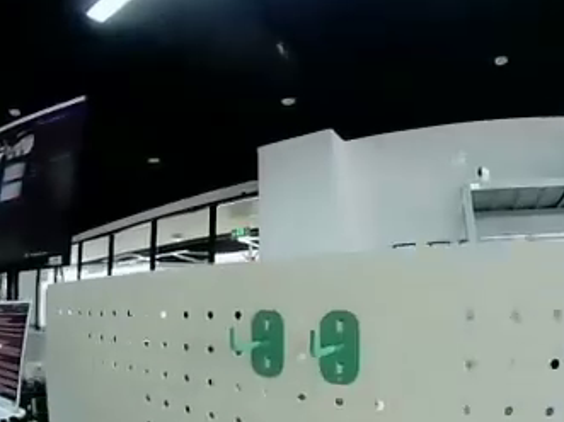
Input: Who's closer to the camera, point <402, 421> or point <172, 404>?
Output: Point <402, 421>
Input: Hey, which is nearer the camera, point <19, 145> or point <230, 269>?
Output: Point <230, 269>
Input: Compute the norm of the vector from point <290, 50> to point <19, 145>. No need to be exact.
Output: 82 in
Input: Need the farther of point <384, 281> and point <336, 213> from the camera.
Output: Point <336, 213>
